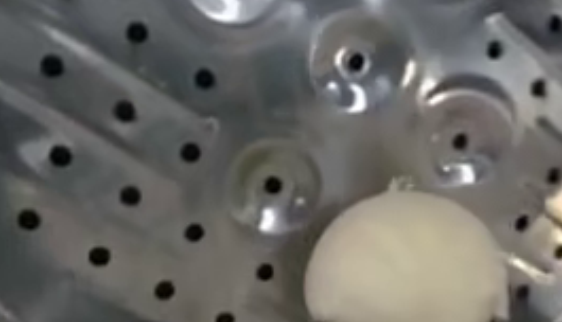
Prompt: How far away does the perforated tray at pixel (336, 54) sit from the point where this was shot? In millimetres, please. Answer in JSON.
Response: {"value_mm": 237}

Prompt: How far does the camera sit from the baozi at pixel (404, 291)? In millimetres, please. Answer in JSON.
Response: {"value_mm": 219}

Prompt: How far off is the point at (435, 257) from whoever took this picture? In millimetres, please. Answer in JSON.
Response: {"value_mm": 221}

Prompt: Camera-to-point at (297, 293) range? In millimetres, please. Answer in JSON.
Response: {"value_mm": 255}

Prompt: Estimate how far from the lens the point at (107, 174) is. In millimetres, please. Answer in JSON.
Response: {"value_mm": 231}

Prompt: What's the distance from my viewpoint to the point at (34, 147)? In millimetres, please. Answer in JSON.
Response: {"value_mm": 224}

Prompt: Along the viewing direction, how far away is the point at (130, 263)? In millimetres, please. Answer in JSON.
Response: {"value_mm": 238}

Prompt: Camera-to-point at (113, 119) range? In millimetres, please. Answer in JSON.
Response: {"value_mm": 227}

